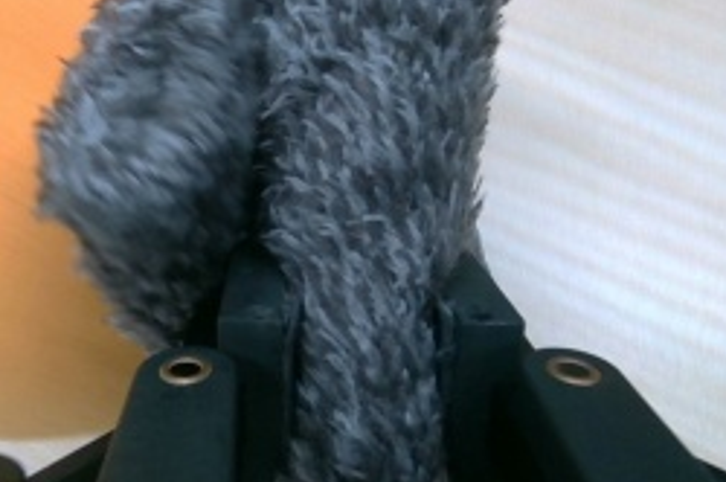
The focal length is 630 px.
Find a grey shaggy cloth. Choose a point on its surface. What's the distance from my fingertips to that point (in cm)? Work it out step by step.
Where the fingertips would meet: pixel (336, 265), depth ≈ 11.2 cm
Grey shaggy cloth: pixel (268, 114), depth ≈ 8.7 cm
Forward = object depth − fingertip depth = 8.7 − 11.2 = -2.5 cm
Right of the fingertips ≈ -1.1 cm
Down from the fingertips ≈ -2.2 cm
Distance = √(forward² + right² + down²) = √((-2.5)² + (-1.1)² + (-2.2)²) = 3.5 cm
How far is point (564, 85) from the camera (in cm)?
20.2
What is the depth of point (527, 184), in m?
0.188
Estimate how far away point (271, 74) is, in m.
0.086
